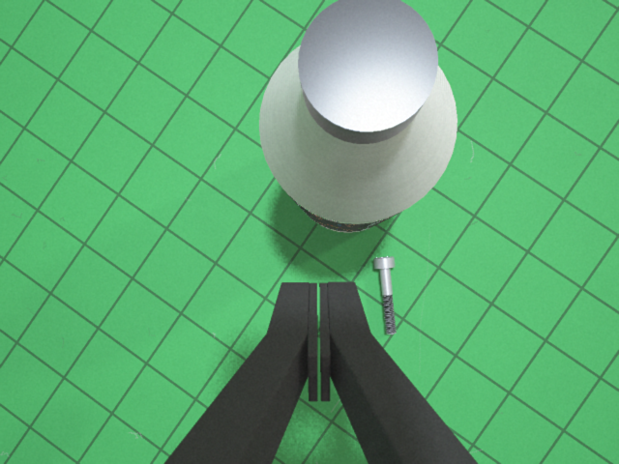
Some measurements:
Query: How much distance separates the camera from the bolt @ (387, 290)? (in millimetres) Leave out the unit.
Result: 258
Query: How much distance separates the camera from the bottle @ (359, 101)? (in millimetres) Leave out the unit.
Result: 102
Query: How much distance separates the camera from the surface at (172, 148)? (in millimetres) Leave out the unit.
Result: 276
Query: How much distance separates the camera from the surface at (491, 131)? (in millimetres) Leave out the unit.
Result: 266
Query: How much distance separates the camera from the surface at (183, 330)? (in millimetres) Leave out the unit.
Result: 272
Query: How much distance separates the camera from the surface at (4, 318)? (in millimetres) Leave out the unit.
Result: 278
